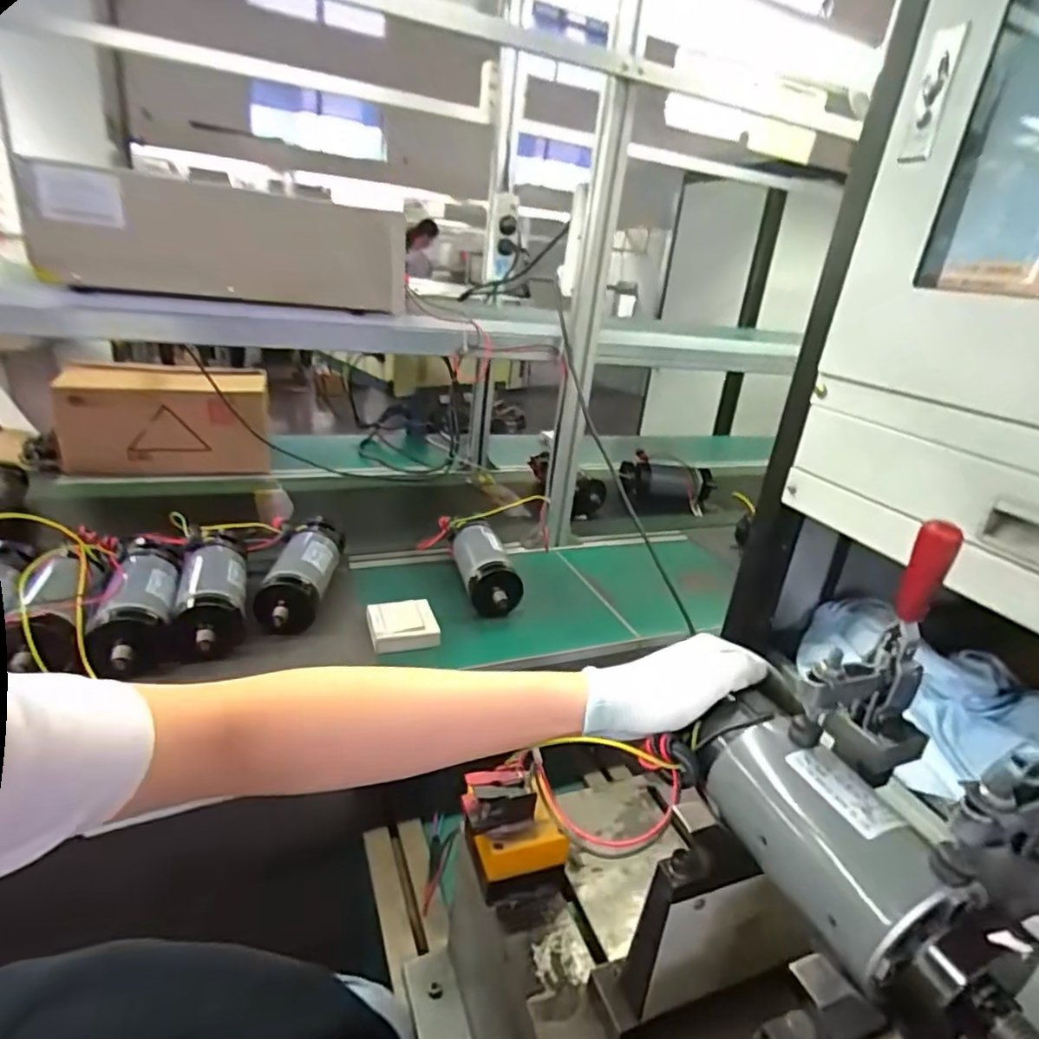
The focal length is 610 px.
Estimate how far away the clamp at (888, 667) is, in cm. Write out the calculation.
Opposite edges: (923, 523), (873, 786)
Physical span ~ 16.2 cm
Span in pixels = sqrt((923 - 873)**2 + (786 - 523)**2) = 268 px
Distance = focal length * physical span / span in pixels = 610 * 16.2 / 268 = 36.9 cm
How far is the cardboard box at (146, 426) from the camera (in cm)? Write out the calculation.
Opposite edges: (53, 417), (269, 417)
Physical span ~ 45.0 cm
Span in pixels = 269 - 53 = 216 px
Distance = focal length * physical span / span in pixels = 610 * 45.0 / 216 = 127.1 cm
